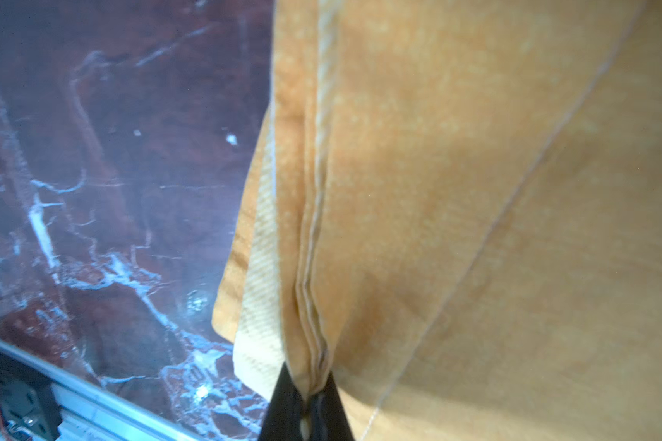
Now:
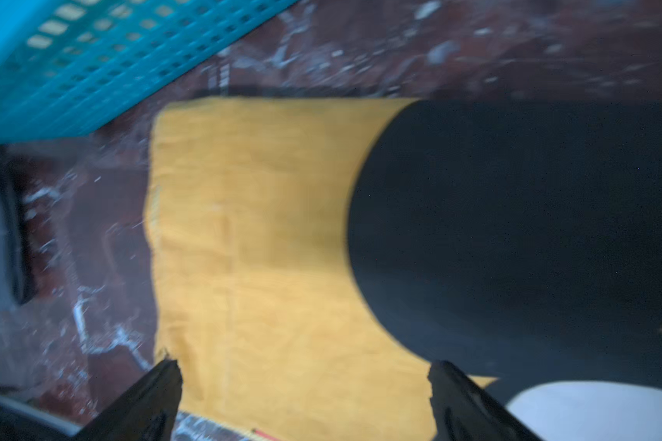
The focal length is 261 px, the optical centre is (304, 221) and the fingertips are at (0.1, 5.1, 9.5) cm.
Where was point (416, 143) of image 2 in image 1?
out of view
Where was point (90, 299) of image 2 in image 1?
[55, 204]
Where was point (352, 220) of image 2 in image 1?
out of view
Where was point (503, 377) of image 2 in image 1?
out of view
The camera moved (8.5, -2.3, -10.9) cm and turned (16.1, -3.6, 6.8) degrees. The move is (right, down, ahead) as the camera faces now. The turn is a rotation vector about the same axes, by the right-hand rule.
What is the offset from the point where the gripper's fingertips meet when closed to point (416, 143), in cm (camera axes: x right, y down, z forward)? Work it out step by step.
Same point in image 1: out of view, so can't triangulate
Depth by eye ≈ 13.6 cm
Right of the camera ≈ 5.8 cm
Down from the camera ≈ -3.8 cm
Offset = (right, down, depth) − fingertips = (5.8, -3.8, 13.6) − (0.1, 5.1, 9.5) = (5.7, -8.9, 4.1) cm
Would the fingertips close on that exact spot? no
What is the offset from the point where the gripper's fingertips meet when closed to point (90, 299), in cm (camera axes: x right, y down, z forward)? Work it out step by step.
Same point in image 1: (55, 204)
Lens distortion: small, but non-square pixels can throw off triangulation
Depth by eye ≈ 25.6 cm
Right of the camera ≈ -21.1 cm
Down from the camera ≈ 7.2 cm
Offset = (right, down, depth) − fingertips = (-21.1, 7.2, 25.6) − (0.1, 5.1, 9.5) = (-21.2, 2.1, 16.1) cm
Would the fingertips close on that exact spot? no
